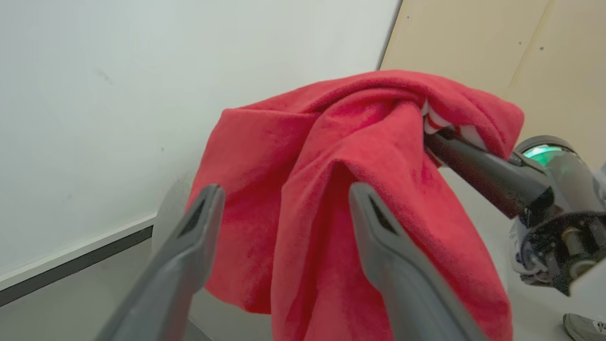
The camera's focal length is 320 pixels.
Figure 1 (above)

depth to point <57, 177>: 54 centimetres
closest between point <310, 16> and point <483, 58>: point <310, 16>
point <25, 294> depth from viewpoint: 57 centimetres
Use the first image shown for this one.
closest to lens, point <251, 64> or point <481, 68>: point <251, 64>
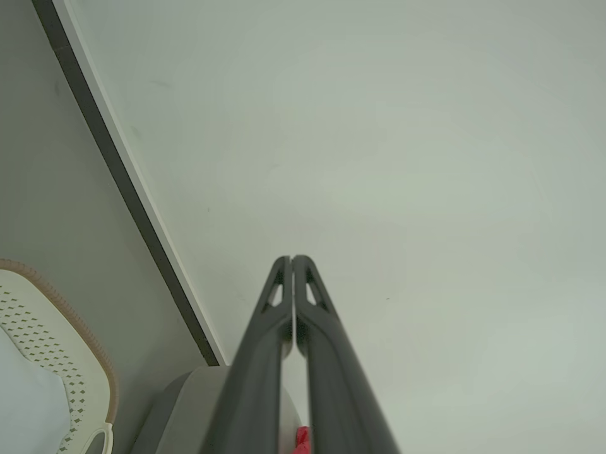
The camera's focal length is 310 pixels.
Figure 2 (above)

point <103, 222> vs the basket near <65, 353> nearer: the basket near <65, 353>
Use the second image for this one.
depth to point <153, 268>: 78 centimetres
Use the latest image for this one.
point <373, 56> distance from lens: 56 centimetres
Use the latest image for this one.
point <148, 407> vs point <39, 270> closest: point <39, 270>
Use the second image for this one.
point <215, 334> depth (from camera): 90 centimetres
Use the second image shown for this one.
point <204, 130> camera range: 63 centimetres
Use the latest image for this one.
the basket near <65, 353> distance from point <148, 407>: 37 centimetres
